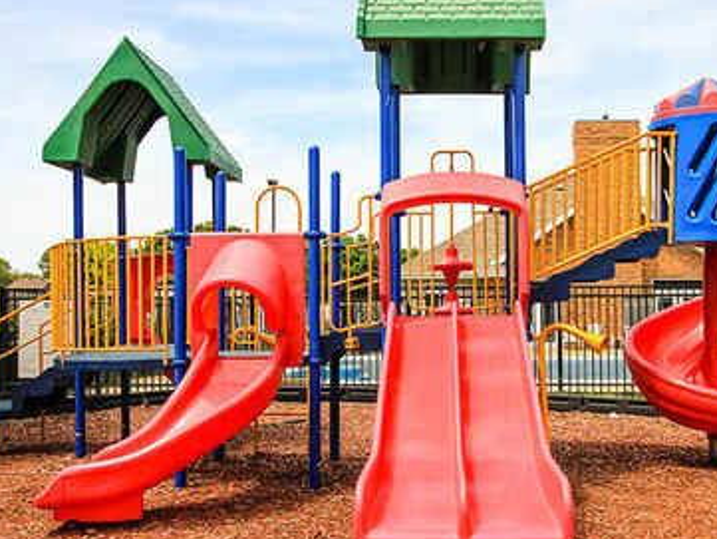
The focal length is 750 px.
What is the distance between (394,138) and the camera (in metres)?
8.53

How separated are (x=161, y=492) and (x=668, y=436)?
23.0ft

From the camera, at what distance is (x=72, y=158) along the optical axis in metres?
9.61

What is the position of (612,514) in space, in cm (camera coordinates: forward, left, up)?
(646, -228, -219)

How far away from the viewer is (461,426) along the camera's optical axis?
5.64m

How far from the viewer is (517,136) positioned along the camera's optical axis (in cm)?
811

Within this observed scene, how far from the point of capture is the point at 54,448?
10976mm

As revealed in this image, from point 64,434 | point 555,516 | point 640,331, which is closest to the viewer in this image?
point 555,516

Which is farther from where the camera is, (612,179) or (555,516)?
(612,179)

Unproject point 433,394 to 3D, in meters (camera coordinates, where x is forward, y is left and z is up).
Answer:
(6.13, -0.63, -1.03)

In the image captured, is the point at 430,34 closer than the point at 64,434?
Yes

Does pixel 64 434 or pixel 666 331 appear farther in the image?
pixel 64 434

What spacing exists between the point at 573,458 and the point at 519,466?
159 inches

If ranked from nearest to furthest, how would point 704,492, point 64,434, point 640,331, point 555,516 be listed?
1. point 555,516
2. point 704,492
3. point 640,331
4. point 64,434

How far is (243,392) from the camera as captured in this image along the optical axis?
285 inches

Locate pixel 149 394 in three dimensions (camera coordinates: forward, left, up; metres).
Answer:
(15.59, 4.16, -2.53)

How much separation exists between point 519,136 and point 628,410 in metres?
6.86

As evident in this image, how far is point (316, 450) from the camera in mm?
7883

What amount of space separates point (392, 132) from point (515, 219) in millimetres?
1797

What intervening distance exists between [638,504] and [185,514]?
4.26 m

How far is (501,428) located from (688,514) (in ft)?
7.14

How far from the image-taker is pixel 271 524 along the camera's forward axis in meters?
6.70

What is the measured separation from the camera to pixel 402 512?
4857mm
